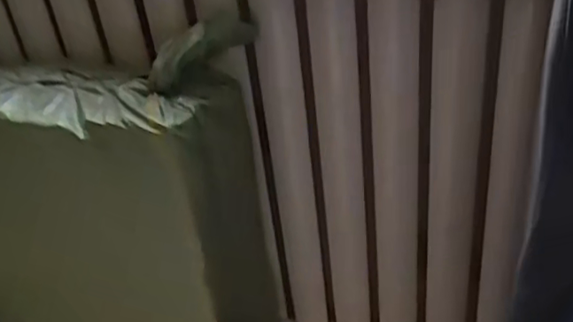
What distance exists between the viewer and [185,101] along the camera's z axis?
0.74 meters

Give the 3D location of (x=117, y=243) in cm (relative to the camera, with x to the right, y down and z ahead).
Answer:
(-24.4, 12.1, 90.1)

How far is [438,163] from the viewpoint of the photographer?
0.84 meters

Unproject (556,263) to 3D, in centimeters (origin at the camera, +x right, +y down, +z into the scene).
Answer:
(23.9, 9.0, 52.9)

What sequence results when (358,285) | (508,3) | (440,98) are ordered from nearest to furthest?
1. (508,3)
2. (440,98)
3. (358,285)

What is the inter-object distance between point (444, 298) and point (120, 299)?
51.1 centimetres

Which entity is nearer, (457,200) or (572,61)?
(572,61)

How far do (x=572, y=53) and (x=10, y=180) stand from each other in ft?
2.41

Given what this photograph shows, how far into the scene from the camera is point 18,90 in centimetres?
81.7

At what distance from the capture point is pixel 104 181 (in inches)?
32.25

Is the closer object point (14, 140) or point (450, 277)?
point (14, 140)

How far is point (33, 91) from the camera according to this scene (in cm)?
81.2

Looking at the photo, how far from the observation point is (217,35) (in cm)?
82.7

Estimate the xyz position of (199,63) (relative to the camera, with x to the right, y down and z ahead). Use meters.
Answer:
(-0.102, -0.115, 0.751)

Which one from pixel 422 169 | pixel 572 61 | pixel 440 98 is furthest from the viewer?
pixel 422 169

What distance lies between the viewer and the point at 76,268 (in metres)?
0.96

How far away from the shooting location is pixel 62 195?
0.86 m

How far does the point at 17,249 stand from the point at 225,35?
476 mm

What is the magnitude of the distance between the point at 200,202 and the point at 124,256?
177 mm

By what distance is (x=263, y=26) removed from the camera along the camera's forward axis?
0.81 m

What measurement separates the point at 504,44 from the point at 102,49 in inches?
22.38

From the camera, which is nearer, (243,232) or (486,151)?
(486,151)

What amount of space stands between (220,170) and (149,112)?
0.14 m
